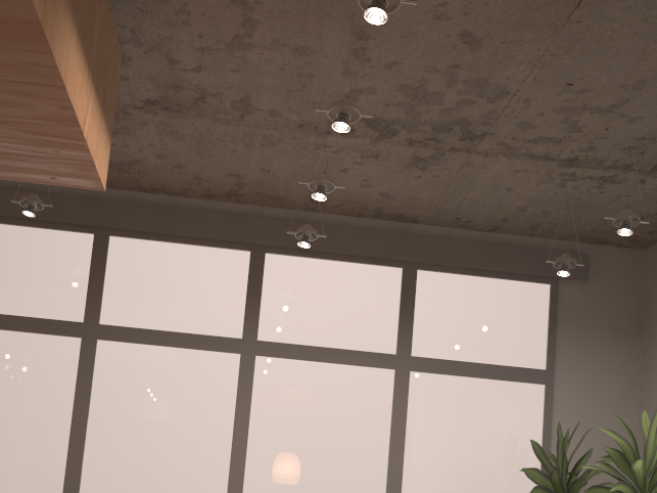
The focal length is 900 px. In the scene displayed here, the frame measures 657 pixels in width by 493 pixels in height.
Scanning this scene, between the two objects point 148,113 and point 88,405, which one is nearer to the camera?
point 148,113

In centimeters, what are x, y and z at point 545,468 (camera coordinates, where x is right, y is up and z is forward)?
(143, -145, 582)

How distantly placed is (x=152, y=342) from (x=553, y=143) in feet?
8.93

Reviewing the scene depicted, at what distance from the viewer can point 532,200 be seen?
561cm

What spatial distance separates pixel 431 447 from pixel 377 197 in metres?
1.64

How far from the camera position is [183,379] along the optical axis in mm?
5717

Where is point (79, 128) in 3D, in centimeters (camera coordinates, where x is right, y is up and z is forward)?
(-83, 39, 308)

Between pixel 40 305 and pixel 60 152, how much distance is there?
8.83 feet

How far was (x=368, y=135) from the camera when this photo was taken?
192 inches

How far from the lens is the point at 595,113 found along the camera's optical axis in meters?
4.44

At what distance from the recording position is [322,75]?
4291 mm

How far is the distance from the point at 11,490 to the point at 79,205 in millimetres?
1870

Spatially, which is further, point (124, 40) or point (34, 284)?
point (34, 284)

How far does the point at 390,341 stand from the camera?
5945 millimetres

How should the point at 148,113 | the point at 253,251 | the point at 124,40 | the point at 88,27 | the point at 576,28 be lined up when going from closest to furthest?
the point at 88,27 < the point at 576,28 < the point at 124,40 < the point at 148,113 < the point at 253,251

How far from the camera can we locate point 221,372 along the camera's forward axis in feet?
18.9

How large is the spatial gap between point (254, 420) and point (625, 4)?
10.9ft

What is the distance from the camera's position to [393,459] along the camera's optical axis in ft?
18.8

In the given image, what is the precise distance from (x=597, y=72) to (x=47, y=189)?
140 inches

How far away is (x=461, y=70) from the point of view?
4145 millimetres

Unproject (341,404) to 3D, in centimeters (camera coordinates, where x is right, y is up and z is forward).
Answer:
(9, -102, 579)

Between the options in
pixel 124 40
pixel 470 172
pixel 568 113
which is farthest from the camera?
pixel 470 172

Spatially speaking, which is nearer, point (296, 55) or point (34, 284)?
point (296, 55)
